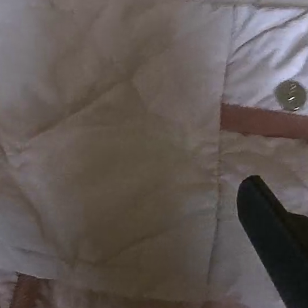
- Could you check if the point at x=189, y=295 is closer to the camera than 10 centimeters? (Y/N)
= N
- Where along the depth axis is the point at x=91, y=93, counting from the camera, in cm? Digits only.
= 16.1
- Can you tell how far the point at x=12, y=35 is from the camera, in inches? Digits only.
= 6.5
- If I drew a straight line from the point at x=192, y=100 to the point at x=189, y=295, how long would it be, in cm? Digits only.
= 8.8
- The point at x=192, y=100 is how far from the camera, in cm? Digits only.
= 16.3
